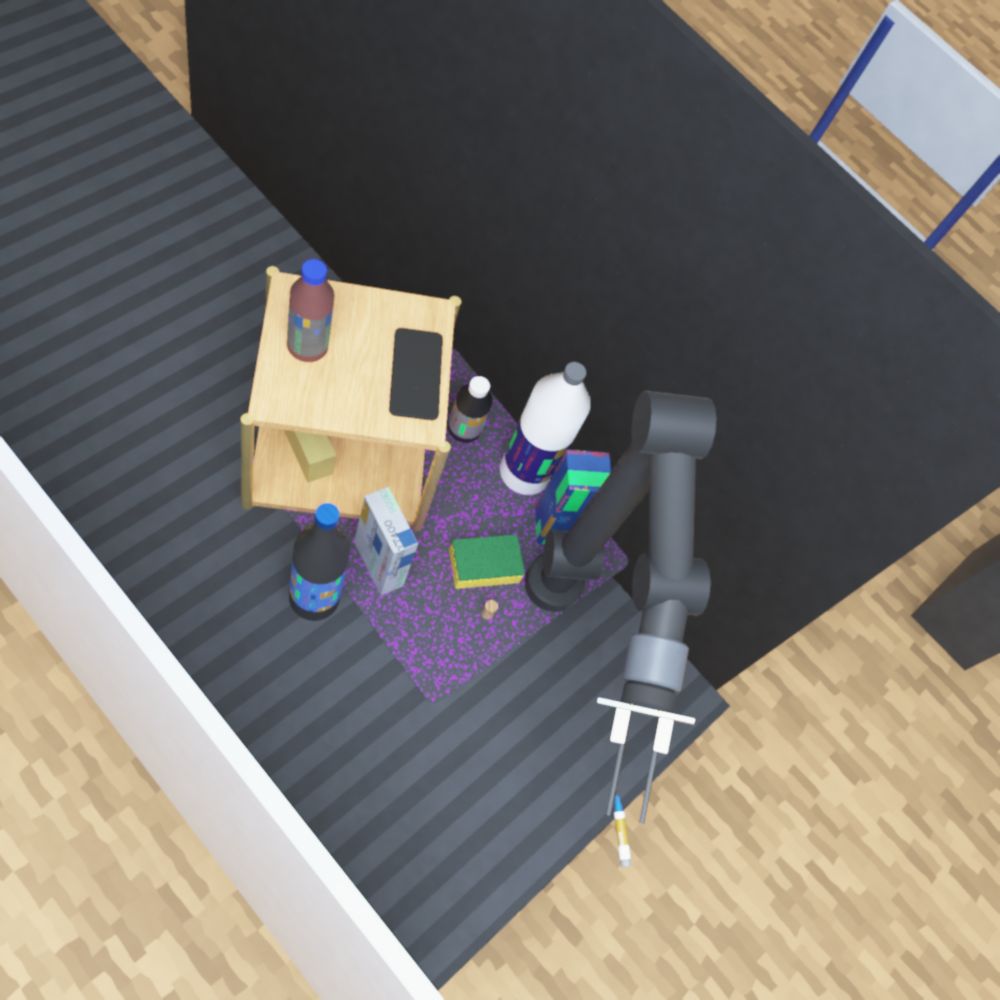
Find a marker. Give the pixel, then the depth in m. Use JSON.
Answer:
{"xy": [621, 833], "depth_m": 1.255}

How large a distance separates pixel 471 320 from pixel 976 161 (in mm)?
1151

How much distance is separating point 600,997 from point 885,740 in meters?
0.889

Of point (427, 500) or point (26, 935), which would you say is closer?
point (427, 500)

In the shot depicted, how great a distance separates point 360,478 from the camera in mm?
1717

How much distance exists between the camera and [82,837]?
6.743ft

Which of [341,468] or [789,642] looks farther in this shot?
[789,642]

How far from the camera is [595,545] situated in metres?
1.502

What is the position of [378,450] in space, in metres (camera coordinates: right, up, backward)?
(-0.196, 0.080, -1.746)

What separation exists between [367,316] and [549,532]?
41.2 cm

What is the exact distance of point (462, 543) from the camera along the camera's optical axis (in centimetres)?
168.0

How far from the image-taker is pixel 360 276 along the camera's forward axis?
2610 mm

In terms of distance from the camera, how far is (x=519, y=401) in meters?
2.373

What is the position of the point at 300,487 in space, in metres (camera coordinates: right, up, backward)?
(-0.311, 0.020, -1.689)

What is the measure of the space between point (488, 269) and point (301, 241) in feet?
1.382

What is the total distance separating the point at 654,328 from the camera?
188.8 cm

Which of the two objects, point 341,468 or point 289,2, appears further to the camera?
point 289,2

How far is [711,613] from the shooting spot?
2264 mm
